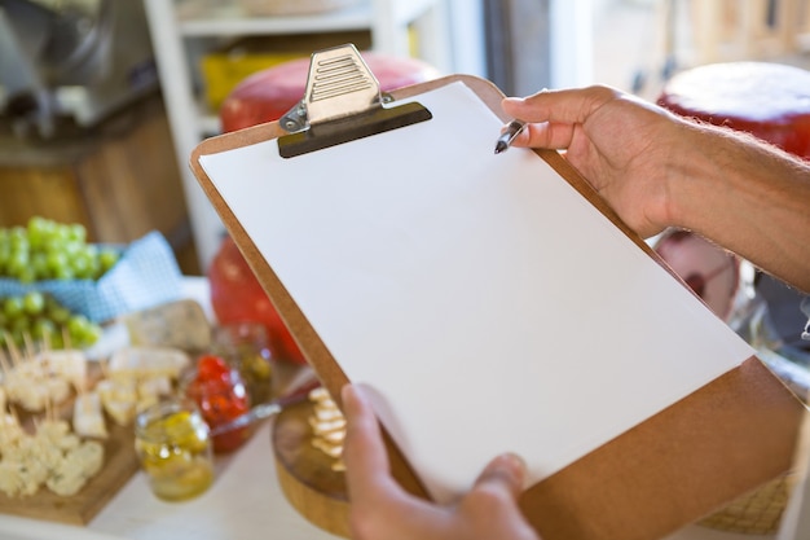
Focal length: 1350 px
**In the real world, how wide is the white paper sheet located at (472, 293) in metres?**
0.198 meters.

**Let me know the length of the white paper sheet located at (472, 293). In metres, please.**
0.335 meters.

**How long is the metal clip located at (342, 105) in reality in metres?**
0.098 meters.

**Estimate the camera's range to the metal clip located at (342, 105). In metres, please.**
0.950 meters.

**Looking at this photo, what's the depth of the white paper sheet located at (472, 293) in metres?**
0.861 meters.

